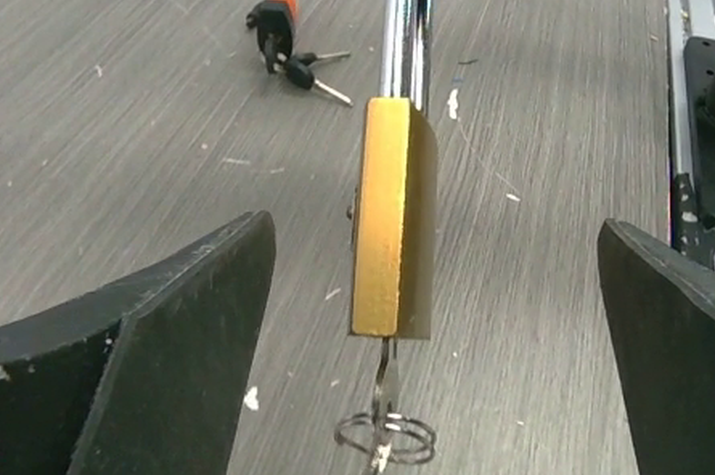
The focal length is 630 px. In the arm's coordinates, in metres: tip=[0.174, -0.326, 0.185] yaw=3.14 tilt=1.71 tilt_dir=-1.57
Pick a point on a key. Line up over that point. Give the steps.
Key: pixel (299, 74)
Spot straight below the gripper: (434, 228)
Error right in the image ~ -0.087 m
Error up in the image ~ 0.255 m
Image right, in the arm's axes = (cos(yaw), sin(yaw)) = (cos(3.14), sin(3.14)) = (-1.000, 0.002)
Image up, in the arm's axes = (-sin(yaw), cos(yaw)) = (-0.002, -1.000)
Move = error right * image right + error up * image up = -0.087 * (-1.000, 0.002) + 0.255 * (-0.002, -1.000) = (0.086, -0.255) m
Target = tip + move = (0.174, -0.326) + (0.086, -0.255) = (0.260, -0.581) m
Distance to move = sqrt(0.086**2 + (-0.255)**2) = 0.269 m
Already lined up (within 0.02 m)? 0.269 >= 0.02, so no
